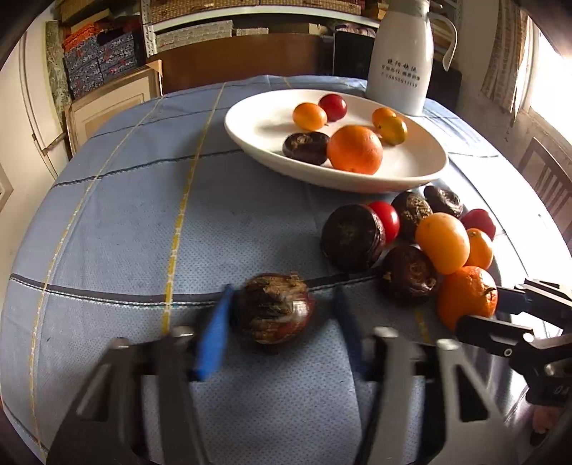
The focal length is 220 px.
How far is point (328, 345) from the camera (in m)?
0.11
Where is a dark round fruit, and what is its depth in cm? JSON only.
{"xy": [306, 147], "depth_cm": 18.1}
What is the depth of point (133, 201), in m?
0.18
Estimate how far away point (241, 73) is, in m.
0.87
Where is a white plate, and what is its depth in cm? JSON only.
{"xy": [259, 123], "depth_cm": 24.7}
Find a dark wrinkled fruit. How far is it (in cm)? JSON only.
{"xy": [352, 241], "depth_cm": 12.3}
